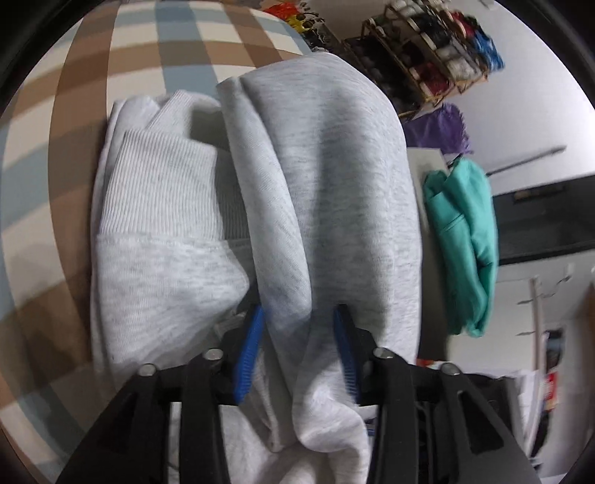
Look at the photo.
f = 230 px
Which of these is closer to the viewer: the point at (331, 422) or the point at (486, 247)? Pretty sure it's the point at (331, 422).
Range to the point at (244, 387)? The point at (244, 387) sits about 7.1 cm away.
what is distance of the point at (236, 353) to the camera The point at (236, 353) sits about 7.7 cm away.
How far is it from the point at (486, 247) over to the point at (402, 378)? Around 33.2 cm, point to point.
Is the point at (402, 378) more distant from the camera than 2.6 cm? yes
